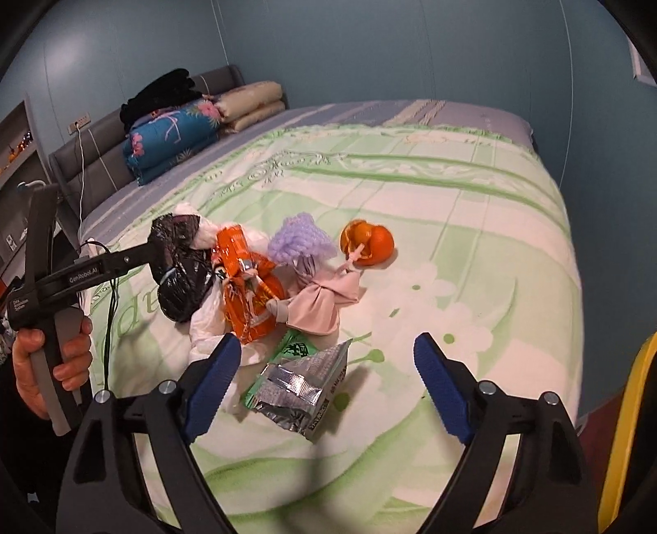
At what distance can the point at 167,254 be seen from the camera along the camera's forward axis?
0.796 feet

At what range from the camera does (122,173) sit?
4.232ft

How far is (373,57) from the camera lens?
1178 millimetres

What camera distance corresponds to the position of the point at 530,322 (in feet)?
0.52

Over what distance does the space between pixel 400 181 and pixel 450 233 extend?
0.16m

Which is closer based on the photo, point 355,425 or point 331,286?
point 355,425

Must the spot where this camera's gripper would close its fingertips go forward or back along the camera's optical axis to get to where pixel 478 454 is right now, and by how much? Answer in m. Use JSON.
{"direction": "back", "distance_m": 0.088}

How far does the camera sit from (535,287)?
180mm

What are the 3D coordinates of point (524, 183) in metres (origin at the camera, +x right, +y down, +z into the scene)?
(0.316, -0.135, 0.299)

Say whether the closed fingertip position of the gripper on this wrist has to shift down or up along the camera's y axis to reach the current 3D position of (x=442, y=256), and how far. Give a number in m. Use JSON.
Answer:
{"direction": "up", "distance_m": 0.048}

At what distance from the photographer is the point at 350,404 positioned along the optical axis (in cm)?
16.1

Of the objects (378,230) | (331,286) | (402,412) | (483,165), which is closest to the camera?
(402,412)

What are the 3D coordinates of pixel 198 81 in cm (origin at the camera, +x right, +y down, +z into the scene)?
(-113.7, -161.1, 152.2)

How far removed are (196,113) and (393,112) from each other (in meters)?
1.13

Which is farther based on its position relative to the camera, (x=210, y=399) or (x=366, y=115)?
(x=366, y=115)

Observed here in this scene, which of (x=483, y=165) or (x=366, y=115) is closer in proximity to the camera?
(x=483, y=165)

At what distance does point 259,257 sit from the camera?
0.24m

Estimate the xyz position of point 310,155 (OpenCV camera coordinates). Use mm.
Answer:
(-46, -276, 581)

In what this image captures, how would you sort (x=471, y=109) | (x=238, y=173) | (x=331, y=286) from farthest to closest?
(x=471, y=109)
(x=238, y=173)
(x=331, y=286)

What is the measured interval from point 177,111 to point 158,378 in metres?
1.55

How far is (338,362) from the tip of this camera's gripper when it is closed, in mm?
37

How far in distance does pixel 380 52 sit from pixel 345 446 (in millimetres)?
1799

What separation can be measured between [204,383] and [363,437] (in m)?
0.12

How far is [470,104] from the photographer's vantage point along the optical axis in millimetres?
1072

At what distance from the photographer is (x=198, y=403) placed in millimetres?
66

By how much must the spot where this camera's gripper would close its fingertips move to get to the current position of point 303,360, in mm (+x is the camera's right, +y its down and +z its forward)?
(-18, 24, 28)

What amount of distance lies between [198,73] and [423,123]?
2.12 meters
